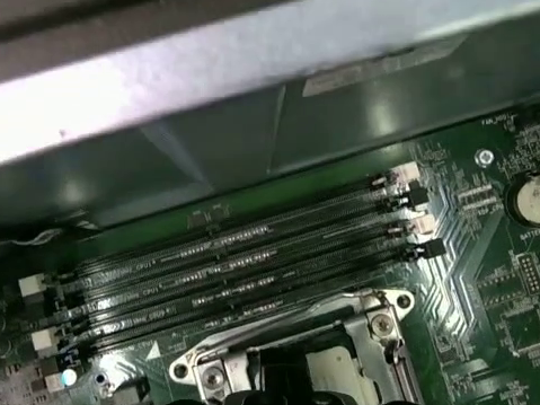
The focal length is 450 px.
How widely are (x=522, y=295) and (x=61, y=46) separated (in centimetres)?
20.0

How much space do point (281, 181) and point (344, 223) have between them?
0.103 ft

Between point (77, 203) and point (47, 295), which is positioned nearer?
point (77, 203)

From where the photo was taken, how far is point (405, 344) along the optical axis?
0.18 metres

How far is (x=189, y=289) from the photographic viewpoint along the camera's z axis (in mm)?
180

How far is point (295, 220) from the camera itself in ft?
0.60

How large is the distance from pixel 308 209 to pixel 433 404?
0.09 m

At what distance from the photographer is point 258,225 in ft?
0.60

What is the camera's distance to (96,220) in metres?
0.17

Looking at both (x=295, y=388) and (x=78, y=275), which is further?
(x=78, y=275)

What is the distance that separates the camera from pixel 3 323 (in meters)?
0.18

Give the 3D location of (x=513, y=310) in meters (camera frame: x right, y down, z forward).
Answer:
(0.100, 0.045, 0.186)

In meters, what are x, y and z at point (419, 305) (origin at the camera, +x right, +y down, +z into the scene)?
(0.061, 0.042, 0.185)

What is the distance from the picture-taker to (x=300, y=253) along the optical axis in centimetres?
18.3

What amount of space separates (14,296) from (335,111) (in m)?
0.15

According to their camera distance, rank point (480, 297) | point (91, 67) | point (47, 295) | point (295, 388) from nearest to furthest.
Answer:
1. point (91, 67)
2. point (295, 388)
3. point (47, 295)
4. point (480, 297)

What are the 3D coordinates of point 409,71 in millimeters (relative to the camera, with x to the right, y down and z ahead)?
(28, -27, 91)

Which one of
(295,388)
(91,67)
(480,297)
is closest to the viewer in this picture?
(91,67)

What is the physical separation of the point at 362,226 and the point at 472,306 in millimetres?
56

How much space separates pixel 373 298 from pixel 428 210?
4.1cm

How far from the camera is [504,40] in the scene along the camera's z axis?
0.294ft

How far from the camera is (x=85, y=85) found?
0.04 metres

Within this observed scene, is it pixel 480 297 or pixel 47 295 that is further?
pixel 480 297
